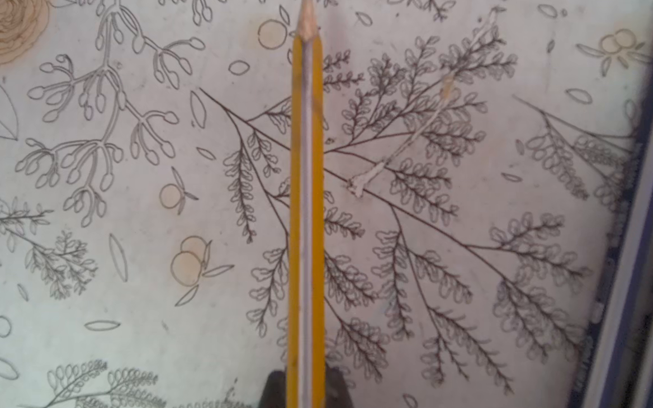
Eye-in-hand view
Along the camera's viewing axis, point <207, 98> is 11.2 centimeters out.
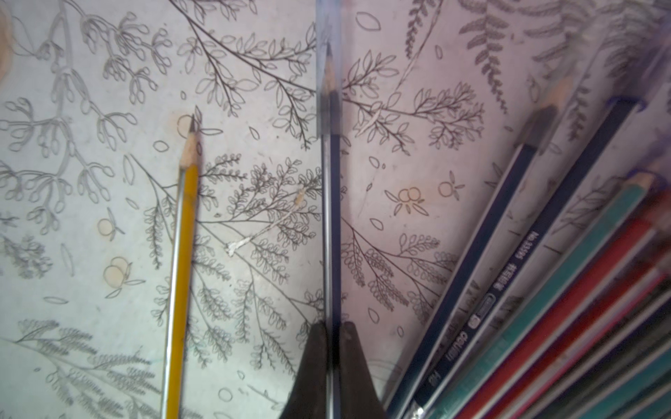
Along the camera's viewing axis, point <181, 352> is 10.3 centimeters out.
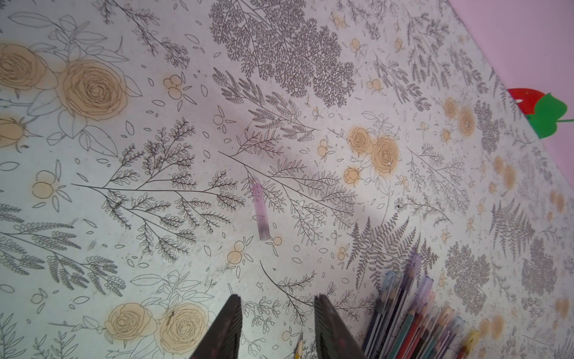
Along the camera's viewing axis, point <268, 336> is 18.8 centimeters out.
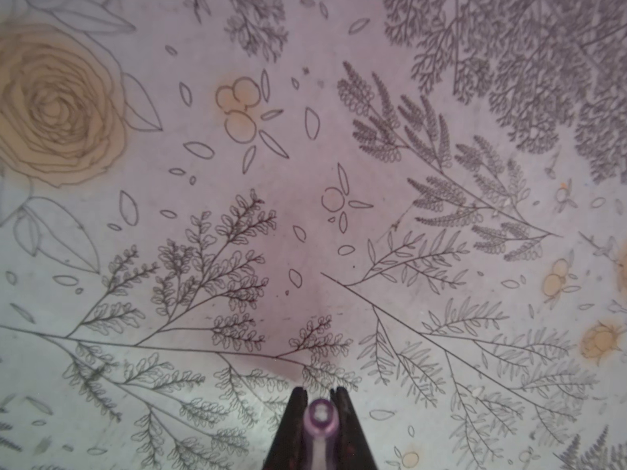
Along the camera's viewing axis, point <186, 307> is 9.3 centimeters out.
